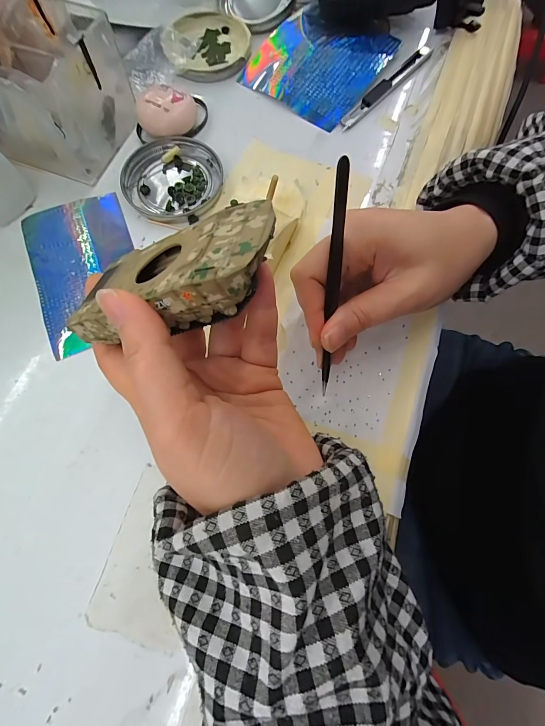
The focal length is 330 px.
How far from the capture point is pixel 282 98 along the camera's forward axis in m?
0.30

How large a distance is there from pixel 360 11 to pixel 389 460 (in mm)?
406

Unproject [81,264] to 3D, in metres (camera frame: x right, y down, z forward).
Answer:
(-0.142, -0.073, 0.244)

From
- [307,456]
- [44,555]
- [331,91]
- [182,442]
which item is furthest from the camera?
[331,91]

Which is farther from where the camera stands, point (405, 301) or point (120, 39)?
point (120, 39)

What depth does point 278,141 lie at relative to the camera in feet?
0.95

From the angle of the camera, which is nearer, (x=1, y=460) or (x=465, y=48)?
(x=1, y=460)

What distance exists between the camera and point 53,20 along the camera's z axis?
24.4cm

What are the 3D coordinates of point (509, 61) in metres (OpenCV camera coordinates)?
(0.224, -0.285, 0.311)

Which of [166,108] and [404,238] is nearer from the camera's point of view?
[404,238]

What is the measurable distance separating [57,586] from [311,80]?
431 mm

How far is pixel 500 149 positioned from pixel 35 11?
34.1 cm

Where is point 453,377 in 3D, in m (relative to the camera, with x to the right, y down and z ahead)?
(0.223, 0.018, 0.404)

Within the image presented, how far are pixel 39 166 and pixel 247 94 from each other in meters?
0.19

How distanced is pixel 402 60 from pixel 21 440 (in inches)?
17.78

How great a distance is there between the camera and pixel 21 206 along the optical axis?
264 millimetres

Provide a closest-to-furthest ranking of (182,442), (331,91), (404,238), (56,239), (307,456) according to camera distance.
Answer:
(182,442) → (307,456) → (404,238) → (56,239) → (331,91)

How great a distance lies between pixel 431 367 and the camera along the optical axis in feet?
0.76

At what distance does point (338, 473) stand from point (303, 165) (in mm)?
264

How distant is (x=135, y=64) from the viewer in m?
0.30

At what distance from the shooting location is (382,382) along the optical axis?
22.4 centimetres

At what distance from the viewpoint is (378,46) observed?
30.5 cm

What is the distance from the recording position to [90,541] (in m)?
0.20
